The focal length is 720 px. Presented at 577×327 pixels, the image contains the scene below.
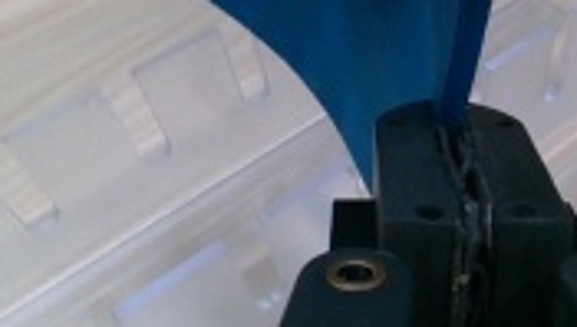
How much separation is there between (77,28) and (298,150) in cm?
12.5

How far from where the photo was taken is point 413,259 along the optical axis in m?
0.081

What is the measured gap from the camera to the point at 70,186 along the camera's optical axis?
22.3cm

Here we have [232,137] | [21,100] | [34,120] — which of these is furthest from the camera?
[21,100]

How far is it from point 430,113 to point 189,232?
0.149 meters

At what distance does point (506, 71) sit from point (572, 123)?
75 mm

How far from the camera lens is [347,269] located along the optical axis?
7.5 centimetres

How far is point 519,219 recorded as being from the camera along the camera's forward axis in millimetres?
78

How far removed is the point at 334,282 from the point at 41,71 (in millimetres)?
267

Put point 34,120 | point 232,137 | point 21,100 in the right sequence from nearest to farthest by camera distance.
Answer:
point 34,120, point 232,137, point 21,100

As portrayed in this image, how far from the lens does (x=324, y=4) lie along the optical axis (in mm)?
162

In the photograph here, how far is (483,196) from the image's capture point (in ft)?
0.286

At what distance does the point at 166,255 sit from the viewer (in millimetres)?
248

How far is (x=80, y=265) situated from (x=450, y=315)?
18.8cm

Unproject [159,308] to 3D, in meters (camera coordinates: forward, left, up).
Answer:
(0.172, 0.029, -0.033)

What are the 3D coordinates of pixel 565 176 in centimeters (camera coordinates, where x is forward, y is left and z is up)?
(25.0, -10.1, -0.5)

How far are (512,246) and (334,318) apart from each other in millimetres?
24

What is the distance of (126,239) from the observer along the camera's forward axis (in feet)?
0.827

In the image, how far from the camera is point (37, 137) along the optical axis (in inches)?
8.08

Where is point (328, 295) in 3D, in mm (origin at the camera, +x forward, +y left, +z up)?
(70, -4, -13)

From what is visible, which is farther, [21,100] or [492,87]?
[21,100]

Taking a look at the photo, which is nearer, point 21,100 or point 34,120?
point 34,120
